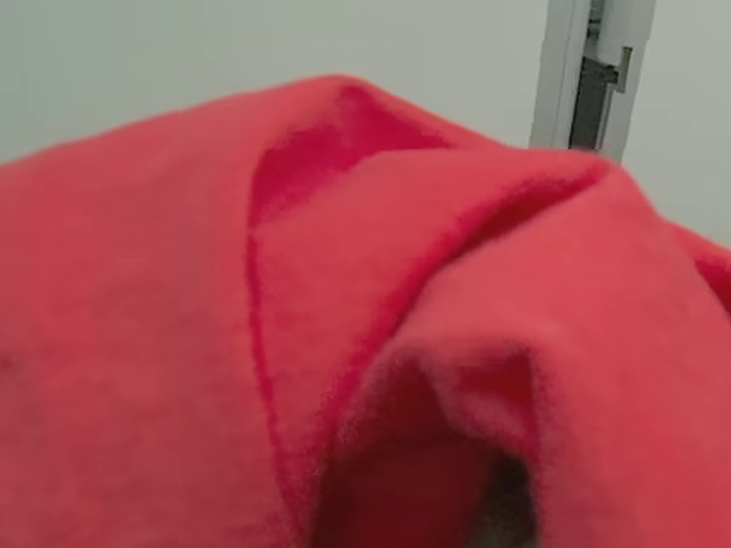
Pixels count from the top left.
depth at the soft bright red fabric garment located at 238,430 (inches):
3
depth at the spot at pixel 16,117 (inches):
25
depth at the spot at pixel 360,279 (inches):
3
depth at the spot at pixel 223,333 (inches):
3
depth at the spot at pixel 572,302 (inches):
3
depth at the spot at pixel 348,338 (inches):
3
